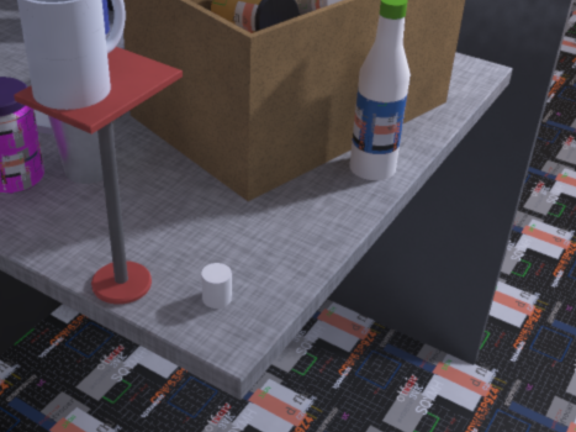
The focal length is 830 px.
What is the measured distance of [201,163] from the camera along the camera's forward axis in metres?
1.064

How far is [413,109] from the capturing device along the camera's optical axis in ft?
3.846

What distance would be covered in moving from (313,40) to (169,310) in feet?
1.148

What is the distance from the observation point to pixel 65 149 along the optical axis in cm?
99.6

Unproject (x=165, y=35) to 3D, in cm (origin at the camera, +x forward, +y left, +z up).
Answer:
(100.5, 15.0, 22.2)

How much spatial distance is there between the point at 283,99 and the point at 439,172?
0.920 m

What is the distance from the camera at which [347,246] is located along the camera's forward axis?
95.8cm

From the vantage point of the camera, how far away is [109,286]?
0.875m

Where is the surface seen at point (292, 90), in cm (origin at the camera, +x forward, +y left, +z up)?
(97.1, -0.6, 14.7)

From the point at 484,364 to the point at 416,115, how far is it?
1.070 metres

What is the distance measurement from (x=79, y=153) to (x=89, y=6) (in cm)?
36.5

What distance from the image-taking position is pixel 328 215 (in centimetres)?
100.2

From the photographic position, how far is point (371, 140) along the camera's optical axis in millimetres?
1026

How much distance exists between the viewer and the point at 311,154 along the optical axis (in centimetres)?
105.9

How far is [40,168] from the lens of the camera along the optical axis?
1017 millimetres

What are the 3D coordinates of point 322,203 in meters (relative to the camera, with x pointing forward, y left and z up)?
(1.021, -0.042, 0.016)
